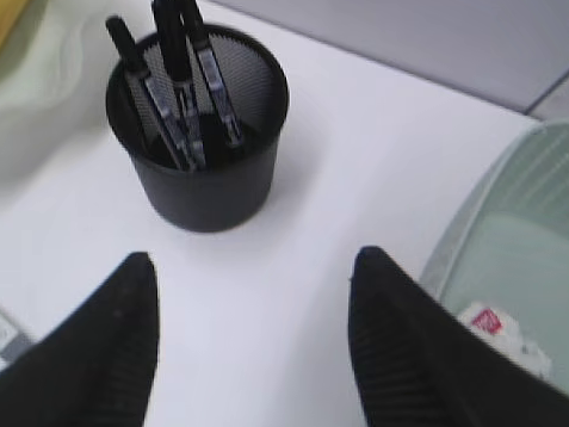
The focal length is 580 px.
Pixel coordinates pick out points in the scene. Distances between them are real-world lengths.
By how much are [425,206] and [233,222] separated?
114mm

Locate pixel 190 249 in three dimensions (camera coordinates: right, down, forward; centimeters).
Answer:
(-5.3, 2.0, 32.7)

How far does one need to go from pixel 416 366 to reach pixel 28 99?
33.7 centimetres

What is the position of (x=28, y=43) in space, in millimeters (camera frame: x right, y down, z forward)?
(-168, -112, 374)

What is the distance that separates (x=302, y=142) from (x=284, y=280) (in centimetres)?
8.3

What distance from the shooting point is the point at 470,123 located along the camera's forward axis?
36.6 centimetres

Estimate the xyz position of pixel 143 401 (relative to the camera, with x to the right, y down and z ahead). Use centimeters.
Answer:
(-2.6, 3.4, 10.9)

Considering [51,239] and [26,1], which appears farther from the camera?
[26,1]

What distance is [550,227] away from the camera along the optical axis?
0.338 metres

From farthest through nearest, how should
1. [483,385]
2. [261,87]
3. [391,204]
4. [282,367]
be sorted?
[391,204] > [282,367] > [261,87] > [483,385]

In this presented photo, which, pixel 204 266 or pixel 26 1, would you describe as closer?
pixel 204 266

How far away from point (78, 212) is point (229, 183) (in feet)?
0.367

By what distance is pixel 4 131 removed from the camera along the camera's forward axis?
335 mm

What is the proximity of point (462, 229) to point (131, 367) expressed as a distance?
19.8 centimetres

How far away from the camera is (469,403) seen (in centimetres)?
7.1

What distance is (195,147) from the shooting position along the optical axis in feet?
0.962

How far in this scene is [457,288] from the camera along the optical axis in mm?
330

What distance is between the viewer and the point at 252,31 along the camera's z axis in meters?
0.393

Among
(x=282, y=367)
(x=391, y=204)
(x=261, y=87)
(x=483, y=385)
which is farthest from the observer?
(x=391, y=204)

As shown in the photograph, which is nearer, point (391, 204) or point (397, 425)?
point (397, 425)

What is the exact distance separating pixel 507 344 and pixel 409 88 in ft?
0.529

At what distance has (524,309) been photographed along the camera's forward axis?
13.02 inches

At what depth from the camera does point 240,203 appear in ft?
0.983
